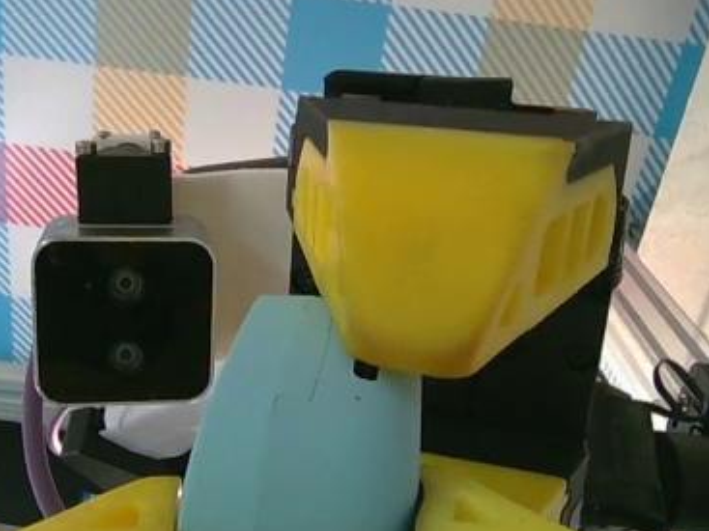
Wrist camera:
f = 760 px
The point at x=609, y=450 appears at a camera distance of 18.4in.
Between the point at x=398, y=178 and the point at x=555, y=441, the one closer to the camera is the point at x=398, y=178.
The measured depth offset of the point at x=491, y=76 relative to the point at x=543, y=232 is 23.7in.
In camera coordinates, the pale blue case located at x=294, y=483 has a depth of 3.2in.
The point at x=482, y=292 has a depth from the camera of 3.5in.
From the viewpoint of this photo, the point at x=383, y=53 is 26.9in away.
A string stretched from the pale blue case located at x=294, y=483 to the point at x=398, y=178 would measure 1.5in.
